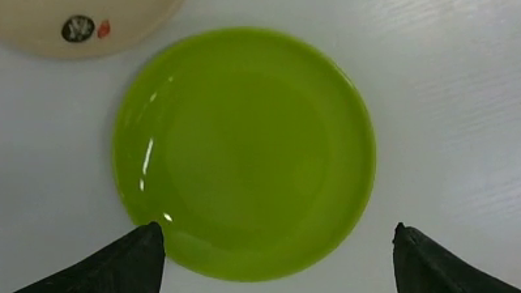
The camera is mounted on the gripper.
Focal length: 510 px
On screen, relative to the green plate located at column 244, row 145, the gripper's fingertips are lower.
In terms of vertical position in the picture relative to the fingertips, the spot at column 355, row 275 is further down.
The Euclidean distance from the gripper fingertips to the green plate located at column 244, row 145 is 15.9 centimetres.
